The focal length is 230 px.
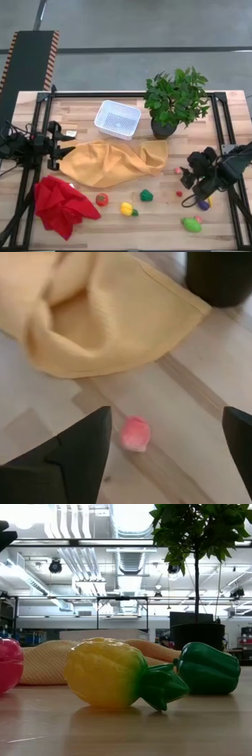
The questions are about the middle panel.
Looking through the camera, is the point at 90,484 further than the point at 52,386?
No

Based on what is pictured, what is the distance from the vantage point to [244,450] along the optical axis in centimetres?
8.8

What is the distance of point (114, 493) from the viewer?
19.1cm

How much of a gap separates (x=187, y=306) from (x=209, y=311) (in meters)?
0.026

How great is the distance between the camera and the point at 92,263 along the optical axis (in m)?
0.231

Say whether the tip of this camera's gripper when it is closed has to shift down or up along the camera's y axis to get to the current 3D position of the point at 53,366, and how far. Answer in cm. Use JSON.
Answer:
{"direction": "up", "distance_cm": 2.9}

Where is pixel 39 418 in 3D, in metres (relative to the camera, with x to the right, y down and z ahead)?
(-0.076, 0.036, 0.214)

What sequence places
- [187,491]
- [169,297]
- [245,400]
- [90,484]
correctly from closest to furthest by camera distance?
[90,484], [187,491], [245,400], [169,297]

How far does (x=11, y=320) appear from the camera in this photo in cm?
21.2

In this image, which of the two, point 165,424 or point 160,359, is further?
point 160,359

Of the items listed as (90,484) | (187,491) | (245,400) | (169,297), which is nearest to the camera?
(90,484)

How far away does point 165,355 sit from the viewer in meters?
0.229

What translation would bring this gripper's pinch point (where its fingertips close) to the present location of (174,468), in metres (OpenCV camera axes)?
(0.020, 0.061, 0.089)

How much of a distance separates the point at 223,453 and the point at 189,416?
0.045 m

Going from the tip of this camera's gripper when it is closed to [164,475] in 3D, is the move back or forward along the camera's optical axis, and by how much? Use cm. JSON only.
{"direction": "forward", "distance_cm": 8.7}

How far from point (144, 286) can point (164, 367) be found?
9.4 cm

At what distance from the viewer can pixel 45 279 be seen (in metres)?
0.224

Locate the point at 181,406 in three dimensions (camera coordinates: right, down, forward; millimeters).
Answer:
(53, 27, 213)

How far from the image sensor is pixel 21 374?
229 millimetres

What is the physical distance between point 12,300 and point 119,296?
0.311 ft

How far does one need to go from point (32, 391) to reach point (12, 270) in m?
0.110

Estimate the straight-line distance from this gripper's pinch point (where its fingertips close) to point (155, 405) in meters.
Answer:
0.106

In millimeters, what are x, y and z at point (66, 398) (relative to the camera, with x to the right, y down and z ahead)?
(-55, 18, 219)

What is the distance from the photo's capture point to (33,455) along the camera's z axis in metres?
0.065

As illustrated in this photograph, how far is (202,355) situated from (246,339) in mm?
53

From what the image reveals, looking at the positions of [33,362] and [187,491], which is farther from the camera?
[33,362]

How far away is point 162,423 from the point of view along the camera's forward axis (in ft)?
0.682
